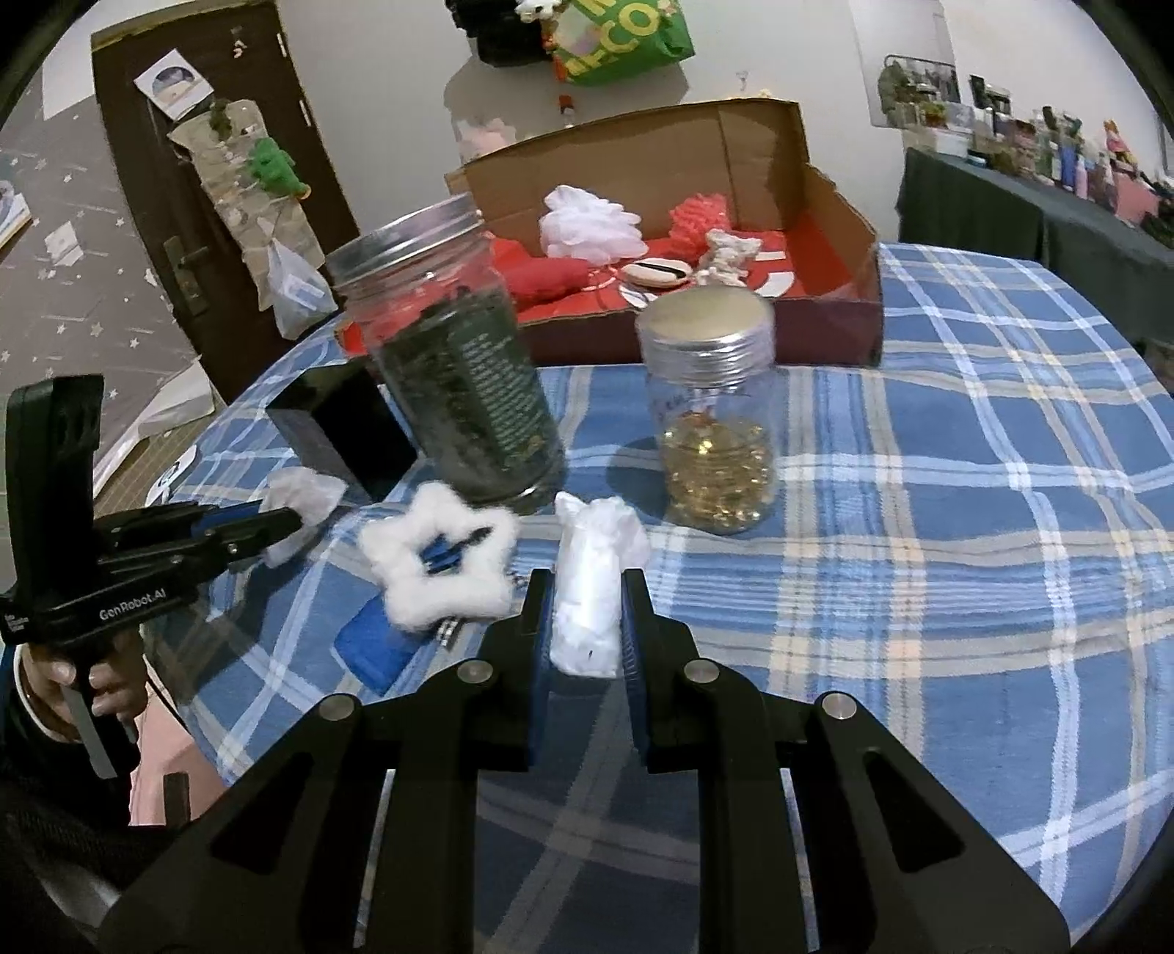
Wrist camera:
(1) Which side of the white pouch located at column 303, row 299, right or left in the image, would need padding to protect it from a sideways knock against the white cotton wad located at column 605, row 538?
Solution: Right
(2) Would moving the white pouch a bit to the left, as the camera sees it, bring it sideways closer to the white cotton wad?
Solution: No
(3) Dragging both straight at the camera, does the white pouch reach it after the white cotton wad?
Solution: Yes
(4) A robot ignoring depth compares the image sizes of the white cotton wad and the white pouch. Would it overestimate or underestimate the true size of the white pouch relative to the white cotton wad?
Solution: Underestimate
